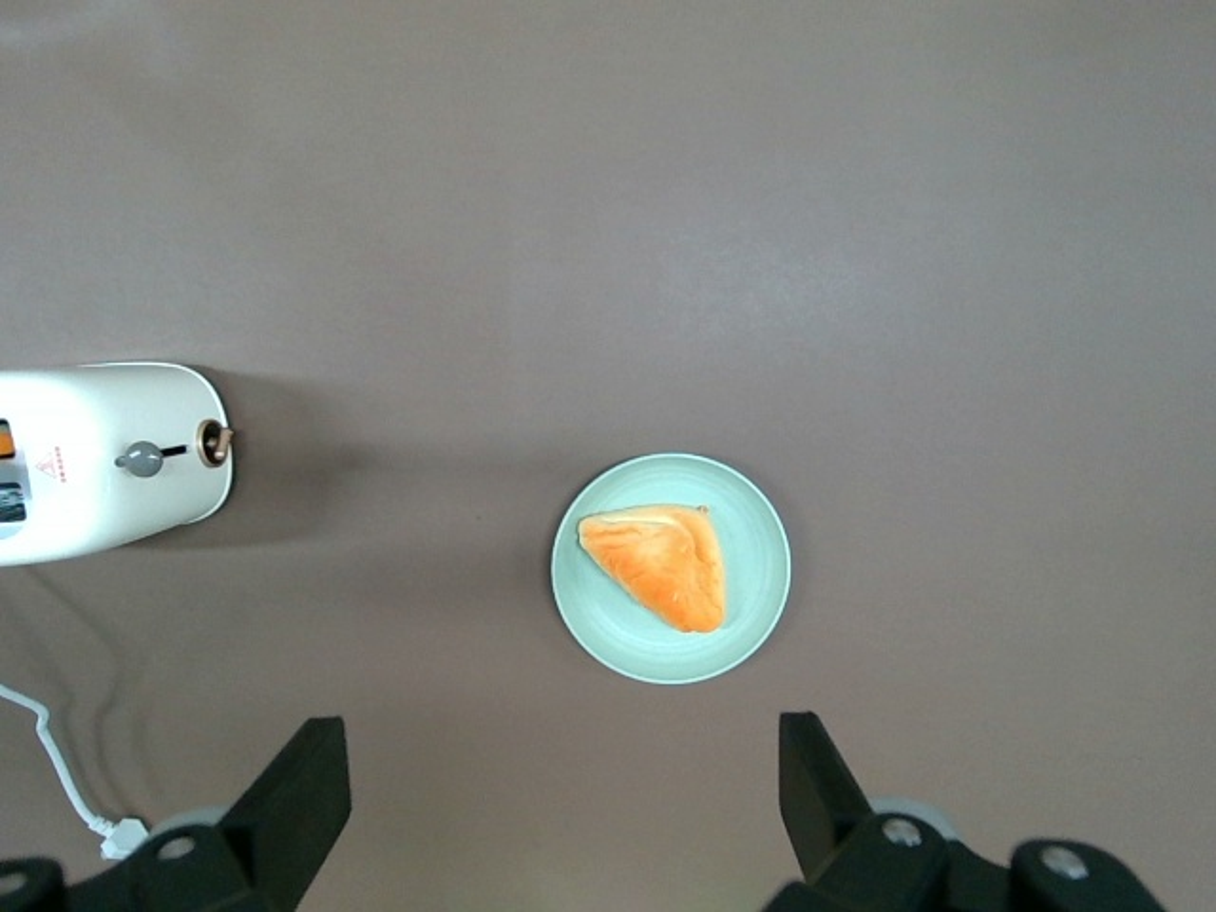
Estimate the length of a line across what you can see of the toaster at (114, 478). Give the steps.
Actual span: about 13.4 cm
Edges: (106, 363), (120, 545)
Apparent span = sqrt((120 - 106)^2 + (545 - 363)^2) = 183 px
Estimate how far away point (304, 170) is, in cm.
60.0
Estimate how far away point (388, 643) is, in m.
0.652
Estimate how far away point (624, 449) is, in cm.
62.6
